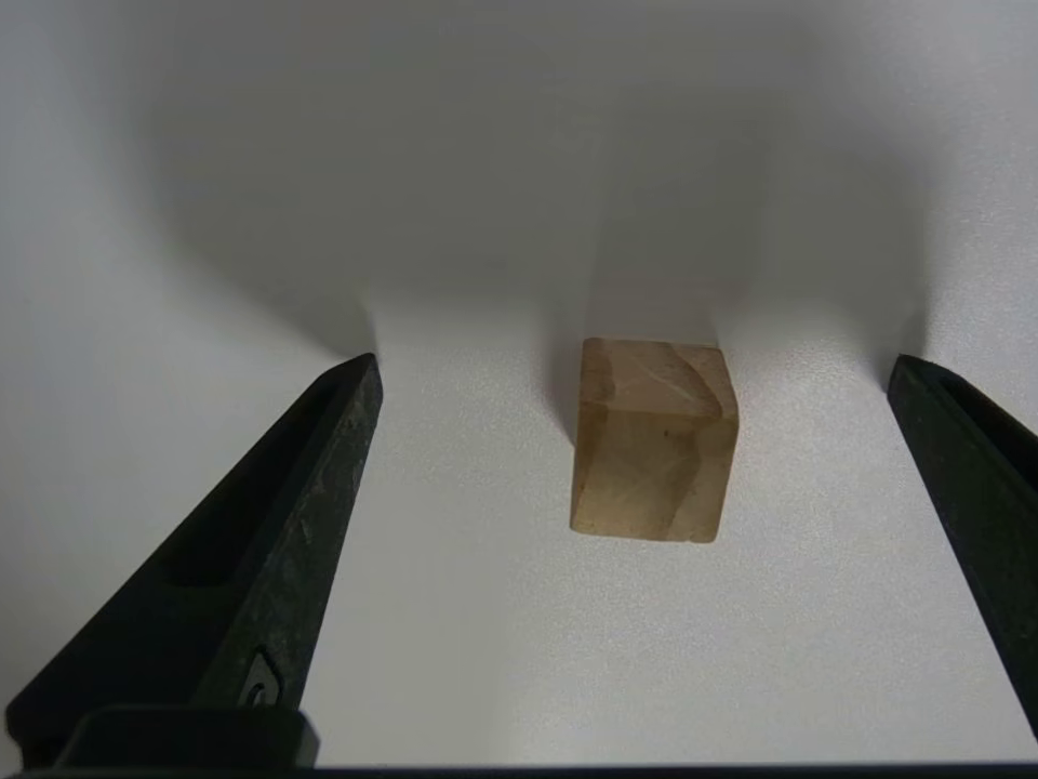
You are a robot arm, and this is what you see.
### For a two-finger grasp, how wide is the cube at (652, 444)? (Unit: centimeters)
~2.5 centimeters.

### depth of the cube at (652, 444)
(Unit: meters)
~0.110 meters.

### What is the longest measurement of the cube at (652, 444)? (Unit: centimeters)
~3.6 centimeters.

